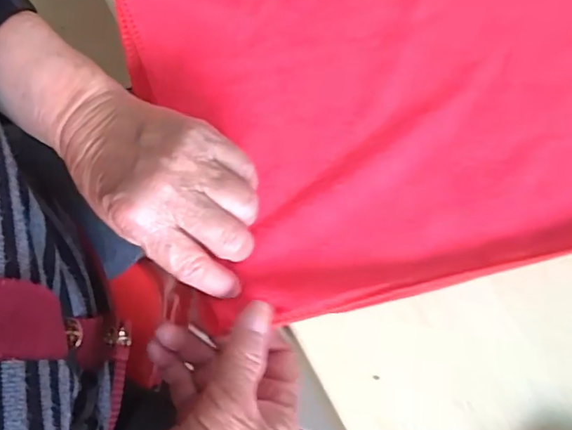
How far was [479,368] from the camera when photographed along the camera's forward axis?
356 millimetres

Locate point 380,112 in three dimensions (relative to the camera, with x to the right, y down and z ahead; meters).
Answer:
(0.054, -0.063, 0.369)

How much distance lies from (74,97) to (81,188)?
5.2cm

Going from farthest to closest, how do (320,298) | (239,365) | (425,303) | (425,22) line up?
1. (425,22)
2. (425,303)
3. (320,298)
4. (239,365)

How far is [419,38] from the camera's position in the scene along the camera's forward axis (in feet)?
1.281

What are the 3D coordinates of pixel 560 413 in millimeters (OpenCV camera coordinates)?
(147, 112, 361)

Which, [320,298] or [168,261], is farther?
[320,298]

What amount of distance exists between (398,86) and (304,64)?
0.198 feet

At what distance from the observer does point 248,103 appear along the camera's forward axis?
35.0 centimetres

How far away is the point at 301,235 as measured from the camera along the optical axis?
0.334 m

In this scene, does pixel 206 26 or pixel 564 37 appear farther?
pixel 564 37

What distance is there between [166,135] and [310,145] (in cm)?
10.5

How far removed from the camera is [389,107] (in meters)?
0.370

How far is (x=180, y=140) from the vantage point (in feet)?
0.901

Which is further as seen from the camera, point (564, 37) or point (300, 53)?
point (564, 37)

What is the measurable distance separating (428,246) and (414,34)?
0.139 m

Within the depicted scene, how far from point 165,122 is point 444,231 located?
17.7 cm

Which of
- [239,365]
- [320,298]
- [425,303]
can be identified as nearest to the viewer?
[239,365]

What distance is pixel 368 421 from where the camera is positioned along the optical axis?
1.084 feet

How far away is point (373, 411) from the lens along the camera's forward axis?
1.091 feet

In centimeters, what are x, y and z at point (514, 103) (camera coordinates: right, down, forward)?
(13.5, -6.9, 39.5)

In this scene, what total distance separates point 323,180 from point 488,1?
0.171 metres

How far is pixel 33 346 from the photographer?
19.5 cm
